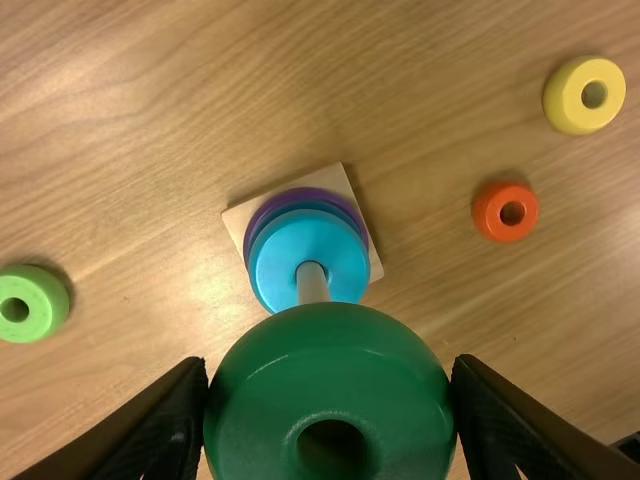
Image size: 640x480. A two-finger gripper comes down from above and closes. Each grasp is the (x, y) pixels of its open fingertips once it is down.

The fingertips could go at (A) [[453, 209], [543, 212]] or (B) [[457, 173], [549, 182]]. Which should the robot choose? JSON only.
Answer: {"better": "A", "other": "slips"}

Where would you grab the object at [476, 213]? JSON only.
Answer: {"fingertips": [[482, 250], [516, 167]]}

